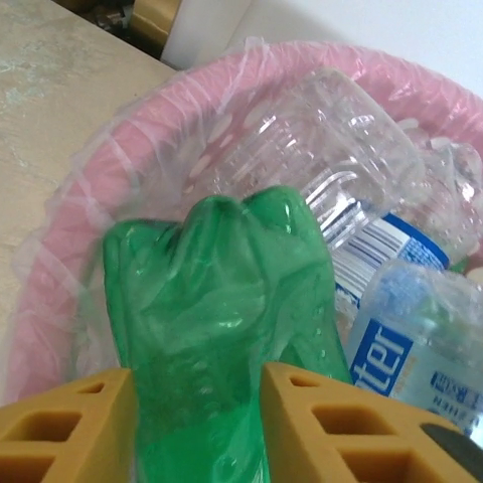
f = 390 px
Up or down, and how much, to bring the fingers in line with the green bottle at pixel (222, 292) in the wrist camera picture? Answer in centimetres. 2.3 up
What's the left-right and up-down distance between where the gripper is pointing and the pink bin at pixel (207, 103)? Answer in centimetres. 0.4 right, 5.5 up
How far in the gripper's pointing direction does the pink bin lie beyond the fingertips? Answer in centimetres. 6.6
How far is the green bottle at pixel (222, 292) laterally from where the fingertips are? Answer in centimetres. 0.6 right
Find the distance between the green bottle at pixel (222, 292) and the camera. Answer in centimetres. 8.7
